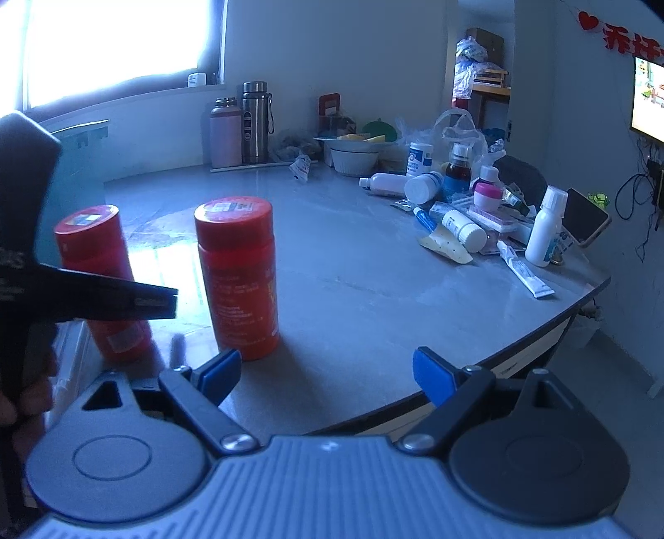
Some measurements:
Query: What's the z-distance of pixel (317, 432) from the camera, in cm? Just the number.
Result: 16.8
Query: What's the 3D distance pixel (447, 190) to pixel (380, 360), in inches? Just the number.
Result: 15.5
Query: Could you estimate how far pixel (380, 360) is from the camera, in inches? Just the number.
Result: 8.7
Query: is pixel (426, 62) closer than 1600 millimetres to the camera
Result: yes
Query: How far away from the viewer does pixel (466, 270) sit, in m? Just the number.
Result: 0.343
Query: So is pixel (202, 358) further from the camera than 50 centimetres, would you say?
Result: no
